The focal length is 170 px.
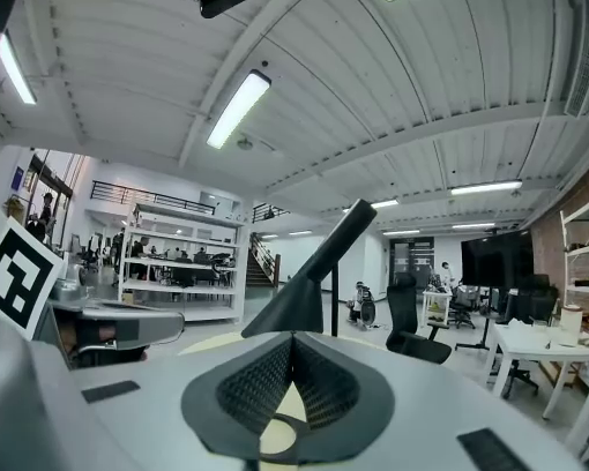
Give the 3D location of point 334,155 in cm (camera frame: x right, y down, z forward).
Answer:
(65.1, -132.0, 273.2)

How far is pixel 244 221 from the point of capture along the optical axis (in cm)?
351.9

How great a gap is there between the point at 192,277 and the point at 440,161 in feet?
15.88

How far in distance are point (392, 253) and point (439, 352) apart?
193.35 inches

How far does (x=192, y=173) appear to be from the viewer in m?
3.17

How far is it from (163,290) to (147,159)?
2.41 metres

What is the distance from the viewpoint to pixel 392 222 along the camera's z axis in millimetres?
5406

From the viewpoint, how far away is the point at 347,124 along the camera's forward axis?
2036mm

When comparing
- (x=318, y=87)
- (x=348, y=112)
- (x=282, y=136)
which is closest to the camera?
(x=318, y=87)

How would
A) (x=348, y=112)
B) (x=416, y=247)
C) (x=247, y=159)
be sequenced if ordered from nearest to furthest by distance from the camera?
1. (x=348, y=112)
2. (x=247, y=159)
3. (x=416, y=247)

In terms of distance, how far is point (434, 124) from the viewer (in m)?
1.63

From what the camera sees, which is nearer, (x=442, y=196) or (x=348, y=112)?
(x=348, y=112)

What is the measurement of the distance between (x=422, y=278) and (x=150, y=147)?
25.842ft

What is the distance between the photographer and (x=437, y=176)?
9.024 ft

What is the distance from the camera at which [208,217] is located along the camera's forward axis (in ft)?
9.61

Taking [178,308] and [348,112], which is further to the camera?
[178,308]

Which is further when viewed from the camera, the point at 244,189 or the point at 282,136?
the point at 244,189

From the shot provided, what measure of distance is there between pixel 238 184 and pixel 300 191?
1460 mm

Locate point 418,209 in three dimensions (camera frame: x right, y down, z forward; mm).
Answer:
(3452, -758, 4322)

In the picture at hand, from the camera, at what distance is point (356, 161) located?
2478 mm

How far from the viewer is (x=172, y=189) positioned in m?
7.39

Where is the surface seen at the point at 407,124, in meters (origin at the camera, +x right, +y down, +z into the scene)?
(1.421, -1.429, 1.829)

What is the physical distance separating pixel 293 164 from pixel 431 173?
101.48 inches
